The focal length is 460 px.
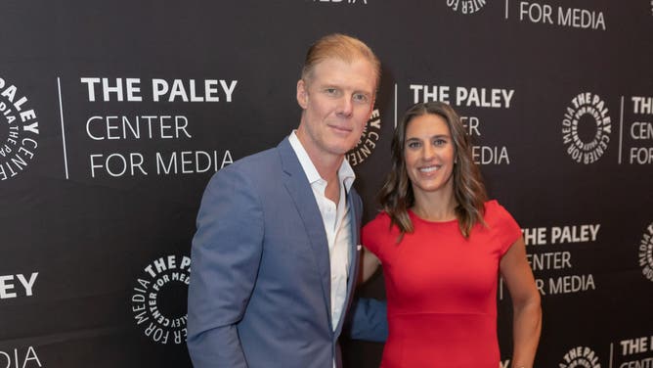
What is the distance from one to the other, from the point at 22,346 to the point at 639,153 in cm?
302

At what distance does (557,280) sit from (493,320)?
41.9 inches

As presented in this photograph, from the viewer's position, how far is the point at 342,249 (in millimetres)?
1467

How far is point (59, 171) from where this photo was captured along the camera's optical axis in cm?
163

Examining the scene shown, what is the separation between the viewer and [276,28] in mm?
1842

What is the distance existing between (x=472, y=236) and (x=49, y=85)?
1.54 meters

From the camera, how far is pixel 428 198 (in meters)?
1.66

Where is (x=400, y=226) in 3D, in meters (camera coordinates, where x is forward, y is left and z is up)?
(1.62, -0.26, -0.15)

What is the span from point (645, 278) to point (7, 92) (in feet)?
10.4

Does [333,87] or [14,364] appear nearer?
[333,87]

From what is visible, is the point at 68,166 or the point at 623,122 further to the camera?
the point at 623,122

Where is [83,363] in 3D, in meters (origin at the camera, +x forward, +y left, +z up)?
(1.71, 0.90, -0.66)

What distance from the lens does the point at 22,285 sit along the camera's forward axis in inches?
63.9

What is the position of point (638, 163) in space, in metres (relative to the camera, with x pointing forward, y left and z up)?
(2.53, -1.71, 0.11)

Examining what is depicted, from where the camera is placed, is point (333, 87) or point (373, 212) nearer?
point (333, 87)

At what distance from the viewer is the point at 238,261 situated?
1.16 metres

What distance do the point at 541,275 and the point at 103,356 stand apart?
207 cm

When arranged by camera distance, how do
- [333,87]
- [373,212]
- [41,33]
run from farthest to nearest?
[373,212]
[41,33]
[333,87]

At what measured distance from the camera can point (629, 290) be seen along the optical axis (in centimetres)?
258

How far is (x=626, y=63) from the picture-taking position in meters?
2.46

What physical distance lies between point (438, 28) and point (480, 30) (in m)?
0.23

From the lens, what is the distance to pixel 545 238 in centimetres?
238

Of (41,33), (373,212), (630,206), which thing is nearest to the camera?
(41,33)
